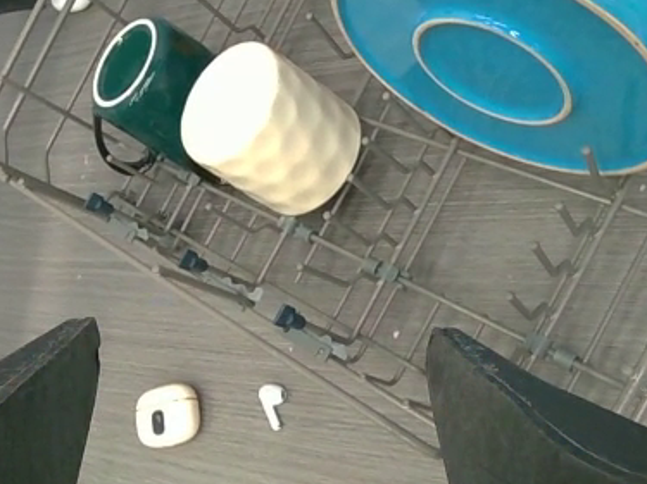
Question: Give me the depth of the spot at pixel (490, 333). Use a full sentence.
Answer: In camera coordinates, the spot at pixel (490, 333) has a depth of 425 mm.

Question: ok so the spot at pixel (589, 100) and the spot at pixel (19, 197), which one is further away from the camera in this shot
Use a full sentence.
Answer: Given the spot at pixel (589, 100) and the spot at pixel (19, 197), the farther one from the lens is the spot at pixel (19, 197).

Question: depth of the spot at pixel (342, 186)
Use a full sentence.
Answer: The spot at pixel (342, 186) has a depth from the camera of 466 mm.

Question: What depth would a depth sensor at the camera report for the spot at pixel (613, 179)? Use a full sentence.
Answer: The z-distance from the camera to the spot at pixel (613, 179) is 415 mm.

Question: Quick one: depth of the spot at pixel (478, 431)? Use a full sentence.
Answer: In camera coordinates, the spot at pixel (478, 431) has a depth of 117 mm.

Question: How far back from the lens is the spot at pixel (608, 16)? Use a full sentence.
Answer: The spot at pixel (608, 16) lies at roughly 241 mm from the camera.

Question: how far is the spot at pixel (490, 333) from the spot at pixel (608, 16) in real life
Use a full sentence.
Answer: The direct distance between the spot at pixel (608, 16) and the spot at pixel (490, 333) works out to 228 mm.

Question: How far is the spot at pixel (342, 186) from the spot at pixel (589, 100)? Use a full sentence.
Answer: The direct distance between the spot at pixel (342, 186) and the spot at pixel (589, 100) works out to 197 mm.

